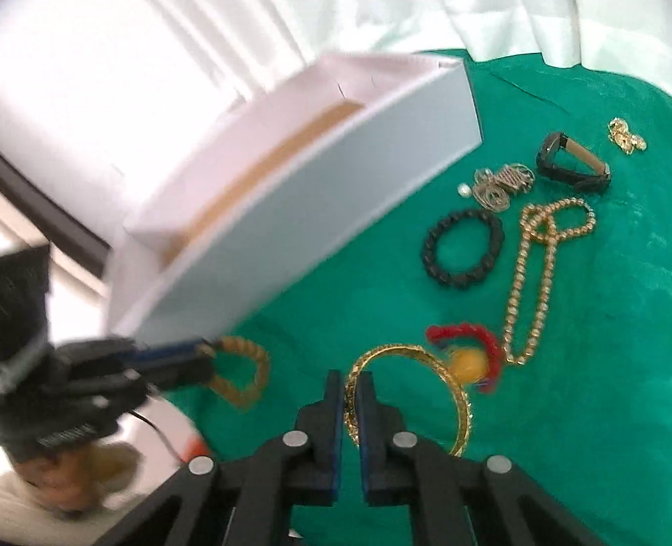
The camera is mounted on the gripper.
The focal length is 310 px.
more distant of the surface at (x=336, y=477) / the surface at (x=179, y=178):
the surface at (x=179, y=178)
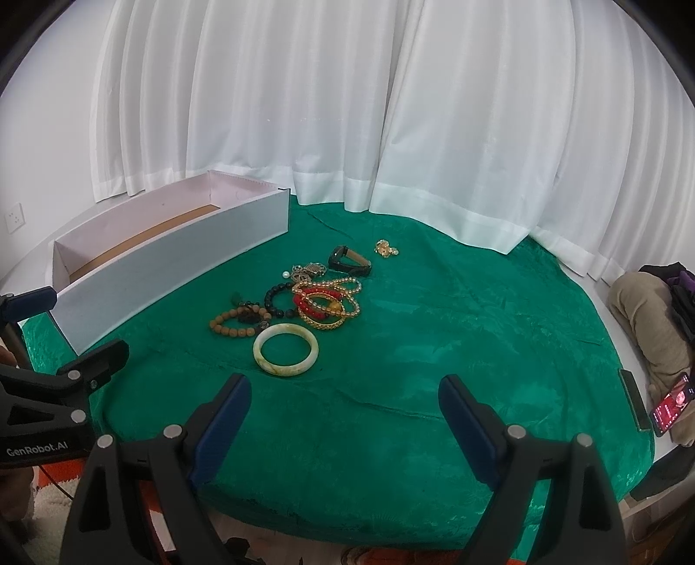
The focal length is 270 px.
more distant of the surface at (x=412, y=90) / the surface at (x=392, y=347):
the surface at (x=412, y=90)
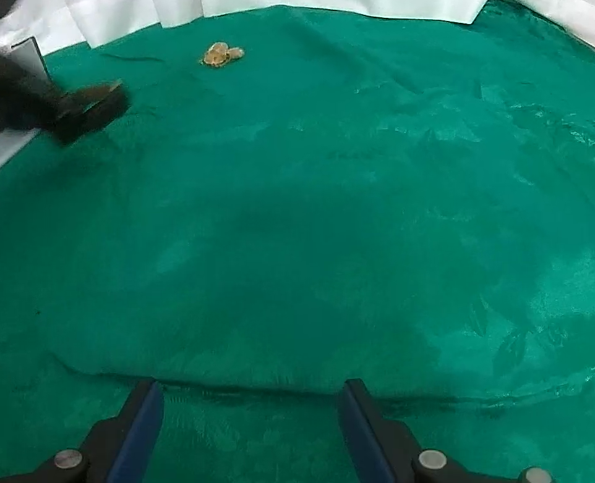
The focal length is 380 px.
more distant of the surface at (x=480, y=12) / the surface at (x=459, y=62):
the surface at (x=480, y=12)
